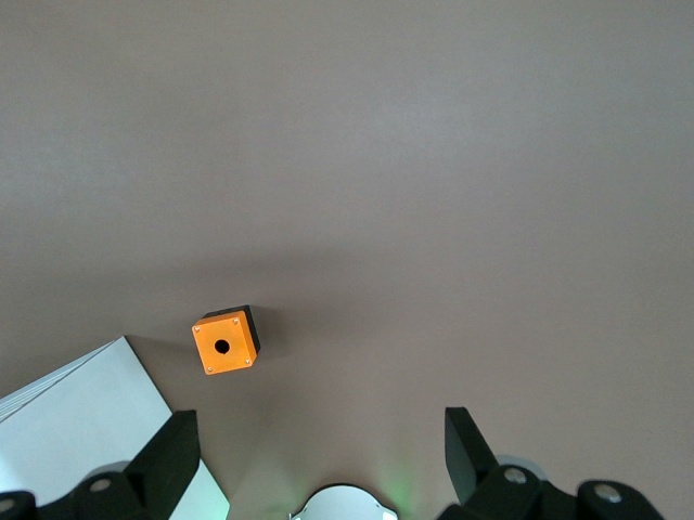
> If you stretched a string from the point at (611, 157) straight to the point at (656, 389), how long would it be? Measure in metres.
approx. 0.390 m
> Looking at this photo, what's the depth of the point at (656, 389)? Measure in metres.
approx. 0.683 m
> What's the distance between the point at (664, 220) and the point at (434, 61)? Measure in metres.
approx. 0.420 m
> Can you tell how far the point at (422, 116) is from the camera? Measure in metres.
approx. 0.602 m
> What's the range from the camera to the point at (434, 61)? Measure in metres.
approx. 0.586 m
